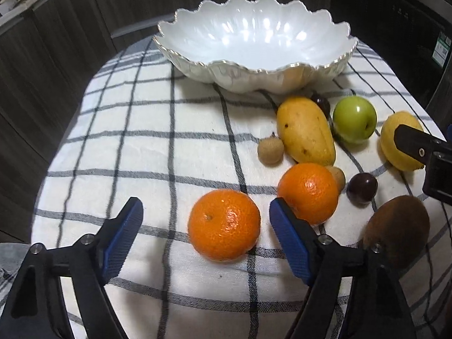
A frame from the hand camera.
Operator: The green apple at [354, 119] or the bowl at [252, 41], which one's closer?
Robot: green apple
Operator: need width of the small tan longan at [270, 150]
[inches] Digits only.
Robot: 1
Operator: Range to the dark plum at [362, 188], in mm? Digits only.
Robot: 117
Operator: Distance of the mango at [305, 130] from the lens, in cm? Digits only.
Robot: 15
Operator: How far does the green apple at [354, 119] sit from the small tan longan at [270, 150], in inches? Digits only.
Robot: 3
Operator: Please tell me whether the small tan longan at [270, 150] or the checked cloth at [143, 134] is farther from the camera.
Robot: checked cloth
